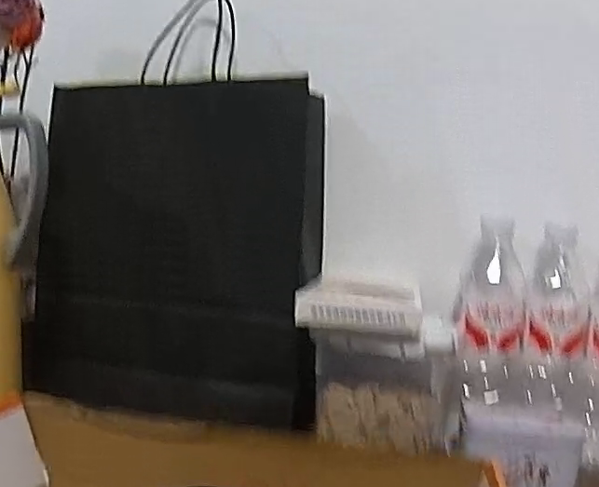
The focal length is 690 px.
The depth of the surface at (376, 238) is 677 mm.
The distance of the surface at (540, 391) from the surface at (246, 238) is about 299 mm.
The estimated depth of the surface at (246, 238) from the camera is 580 mm.
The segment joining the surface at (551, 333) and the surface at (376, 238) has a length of 191 mm.
